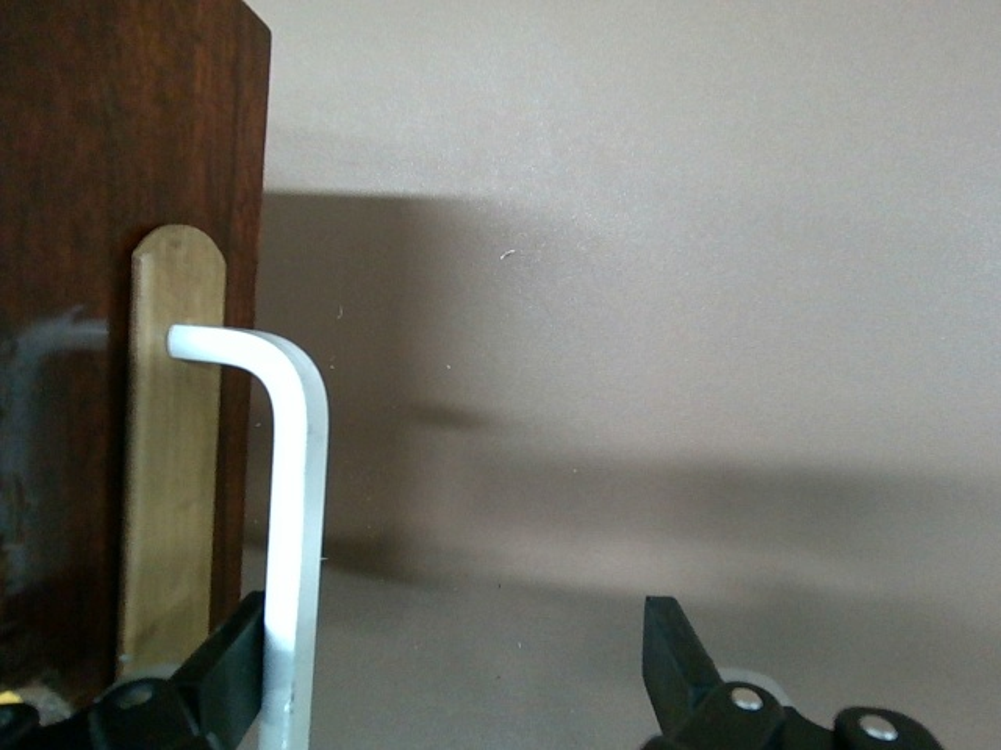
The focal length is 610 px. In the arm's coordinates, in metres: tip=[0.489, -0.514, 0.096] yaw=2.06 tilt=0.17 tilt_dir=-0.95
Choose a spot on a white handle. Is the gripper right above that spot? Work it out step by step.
White handle: pixel (290, 375)
Spot straight below the gripper: (522, 495)
Error right in the image: about -0.025 m
Error up in the image: about 0.069 m
Image right, in the arm's axes = (cos(yaw), sin(yaw)) = (cos(2.06), sin(2.06)) = (-0.470, 0.883)
Image up, in the arm's axes = (-sin(yaw), cos(yaw)) = (-0.883, -0.470)
Move = error right * image right + error up * image up = -0.025 * (-0.470, 0.883) + 0.069 * (-0.883, -0.470) = (-0.049, -0.055) m
Target = tip + move = (0.489, -0.514) + (-0.049, -0.055) = (0.440, -0.569) m
Length of the move = sqrt((-0.049)^2 + (-0.055)^2) = 0.074 m
Lined up (within 0.02 m)? 0.074 >= 0.02, so no
